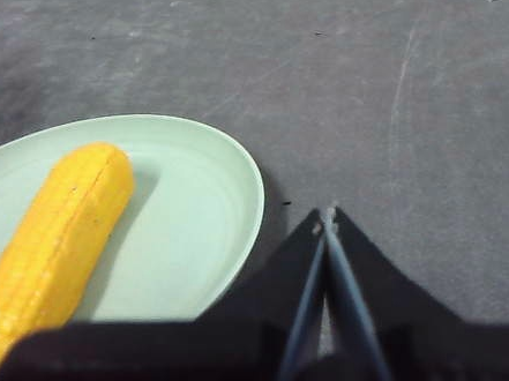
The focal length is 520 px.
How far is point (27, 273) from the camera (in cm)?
22.7
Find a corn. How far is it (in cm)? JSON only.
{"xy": [34, 290], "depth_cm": 22.2}
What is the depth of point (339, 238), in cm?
11.1
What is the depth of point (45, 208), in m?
0.258
